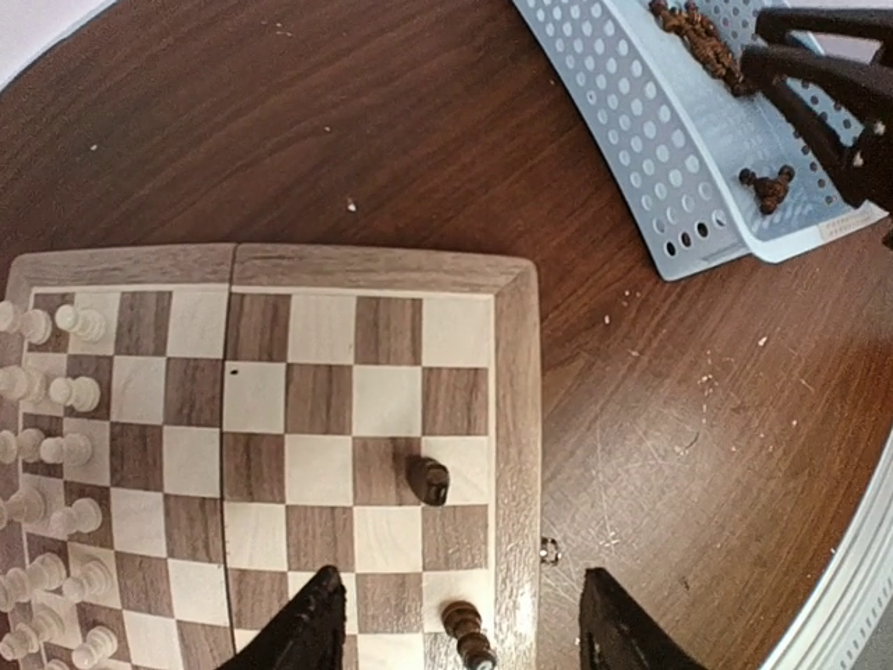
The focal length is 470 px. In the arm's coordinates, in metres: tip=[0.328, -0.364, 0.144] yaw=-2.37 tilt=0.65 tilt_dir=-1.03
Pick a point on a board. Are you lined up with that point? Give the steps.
Board: pixel (276, 380)
Going straight down, the gripper lands at: (421, 519)
Error right in the image ≈ -0.064 m
Error up in the image ≈ 0.059 m
Image right, in the arm's axes = (cos(yaw), sin(yaw)) = (cos(-2.37), sin(-2.37)) = (-0.717, -0.697)
Image up, in the arm's axes = (-sin(yaw), cos(yaw)) = (0.697, -0.717)
Move = error right × image right + error up × image up = -0.064 × (-0.717, -0.697) + 0.059 × (0.697, -0.717) = (0.087, 0.002) m
Goal = tip + move = (0.328, -0.364) + (0.087, 0.002) = (0.415, -0.362) m
Distance to move = √(0.087² + 0.002²) = 0.087 m
Lined up (within 0.02 m)? 0.087 ≥ 0.02, so no
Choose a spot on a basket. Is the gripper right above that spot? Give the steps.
Basket: pixel (674, 136)
Going straight down, the gripper lands at: (421, 519)
Error right in the image ≈ 0.114 m
Error up in the image ≈ 0.176 m
Image right, in the arm's axes = (cos(yaw), sin(yaw)) = (cos(-2.37), sin(-2.37)) = (-0.717, -0.697)
Image up, in the arm's axes = (-sin(yaw), cos(yaw)) = (0.697, -0.717)
Move = error right × image right + error up × image up = 0.114 × (-0.717, -0.697) + 0.176 × (0.697, -0.717) = (0.041, -0.206) m
Goal = tip + move = (0.328, -0.364) + (0.041, -0.206) = (0.369, -0.570) m
Distance to move = √(0.041² + (-0.206)²) = 0.210 m
Lined up (within 0.02 m)? 0.210 ≥ 0.02, so no
